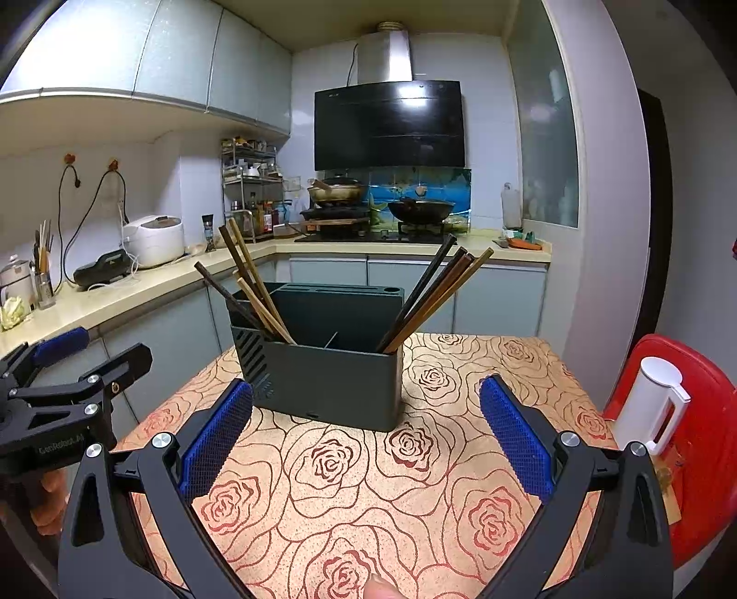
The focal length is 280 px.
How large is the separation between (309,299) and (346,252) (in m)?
0.848

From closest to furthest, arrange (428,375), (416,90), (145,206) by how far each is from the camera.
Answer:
1. (428,375)
2. (145,206)
3. (416,90)

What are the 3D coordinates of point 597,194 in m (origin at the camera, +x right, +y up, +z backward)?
(0.700, 0.326, -0.597)

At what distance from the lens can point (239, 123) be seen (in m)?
1.146

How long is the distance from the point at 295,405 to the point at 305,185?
1.607m

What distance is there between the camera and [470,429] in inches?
12.32

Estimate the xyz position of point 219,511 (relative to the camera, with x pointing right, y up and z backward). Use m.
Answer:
(-0.146, -0.208, -0.196)

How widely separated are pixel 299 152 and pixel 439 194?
2.998ft

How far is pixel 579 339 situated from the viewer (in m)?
0.750

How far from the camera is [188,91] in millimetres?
747

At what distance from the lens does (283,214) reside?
1593mm

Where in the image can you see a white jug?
(650,406)

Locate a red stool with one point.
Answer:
(691, 438)

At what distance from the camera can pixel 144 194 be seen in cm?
104.1

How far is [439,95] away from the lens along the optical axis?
3.892ft

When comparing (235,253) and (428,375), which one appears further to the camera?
(428,375)

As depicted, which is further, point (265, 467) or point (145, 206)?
point (145, 206)

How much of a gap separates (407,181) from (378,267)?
2.231 feet

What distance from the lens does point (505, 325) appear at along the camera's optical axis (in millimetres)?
1080
